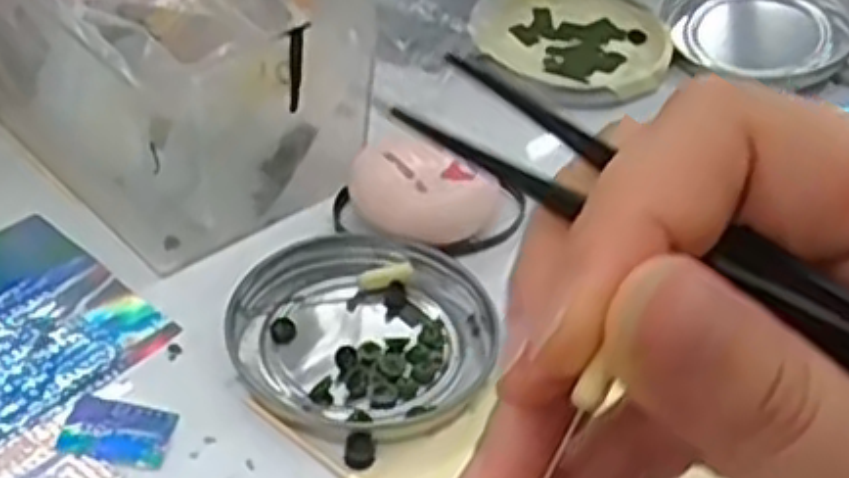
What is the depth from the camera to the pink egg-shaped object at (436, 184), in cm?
37.8
